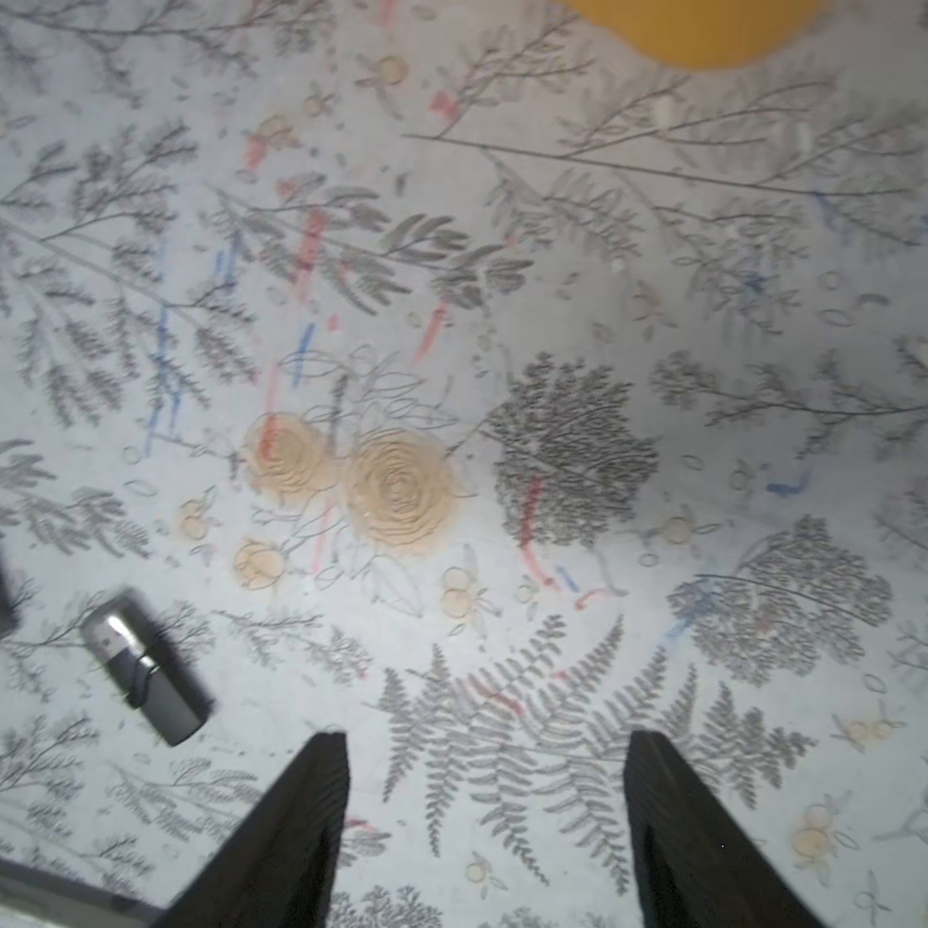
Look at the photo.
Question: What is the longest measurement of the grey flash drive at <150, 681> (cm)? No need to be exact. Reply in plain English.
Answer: Judging from the image, the grey flash drive at <150, 681> is about 5 cm long.

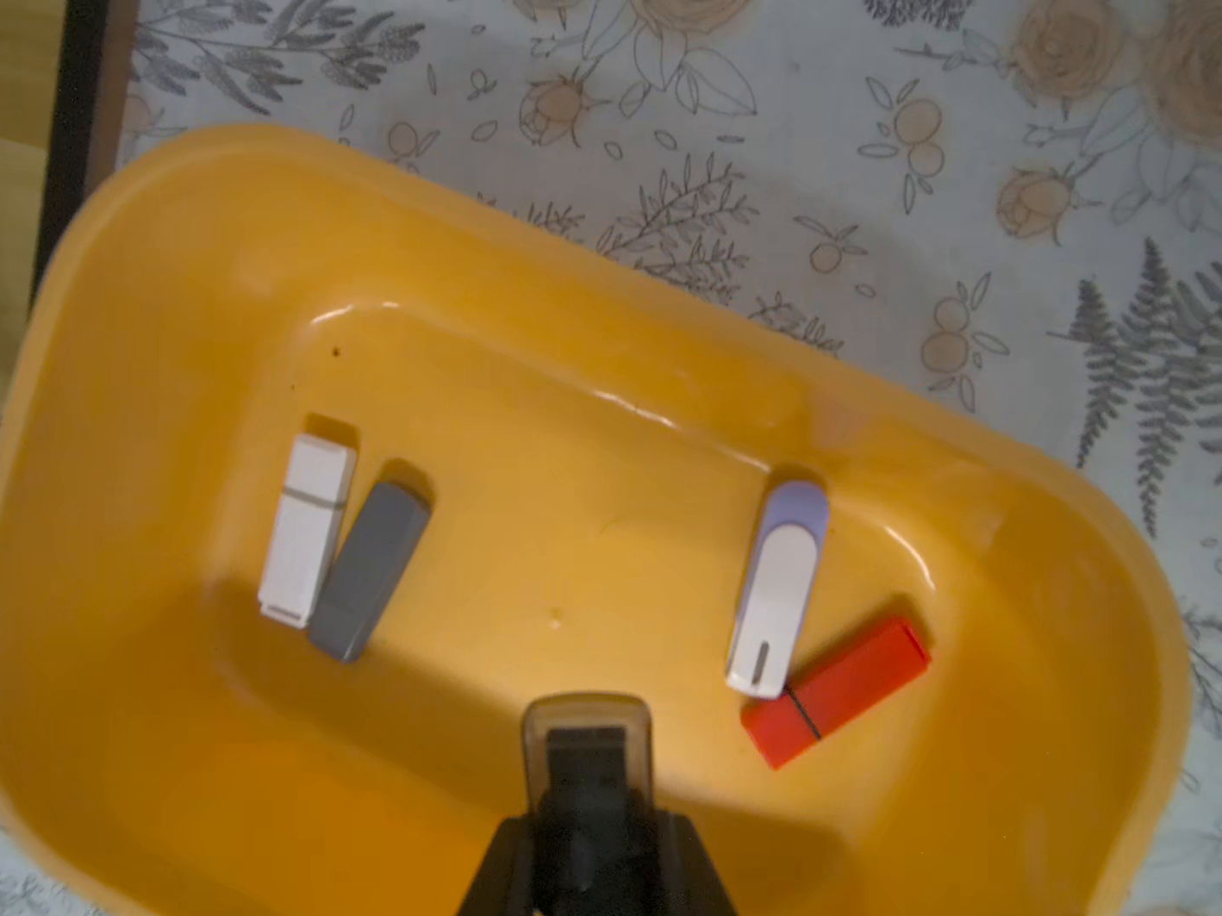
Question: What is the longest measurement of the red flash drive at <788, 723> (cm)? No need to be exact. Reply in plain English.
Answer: Judging from the image, the red flash drive at <788, 723> is about 6 cm long.

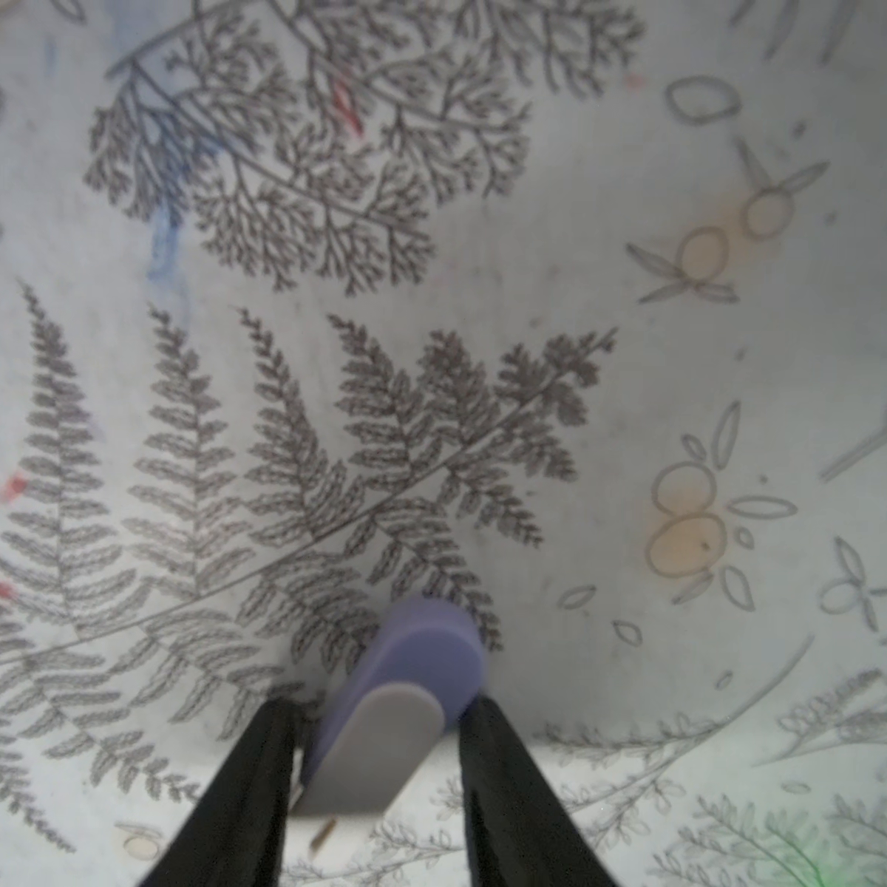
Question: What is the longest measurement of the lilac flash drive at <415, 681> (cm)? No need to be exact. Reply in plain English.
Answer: Judging from the image, the lilac flash drive at <415, 681> is about 5 cm long.

